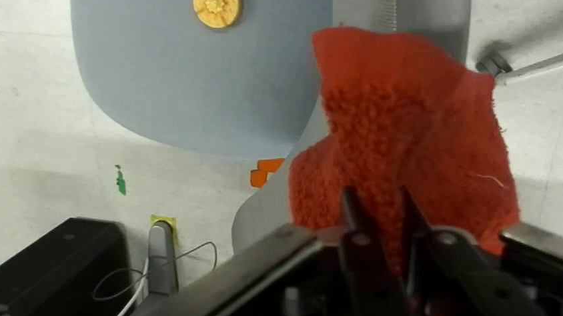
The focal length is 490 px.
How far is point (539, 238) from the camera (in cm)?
12.6
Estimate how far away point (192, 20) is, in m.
0.745
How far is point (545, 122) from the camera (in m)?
1.086
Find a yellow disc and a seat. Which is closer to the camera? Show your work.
Yellow disc: at (217, 3), depth: about 71.2 cm
Seat: at (155, 83), depth: about 79.4 cm
Compare the depths: 71.2 < 79.4
Closer to the camera: yellow disc
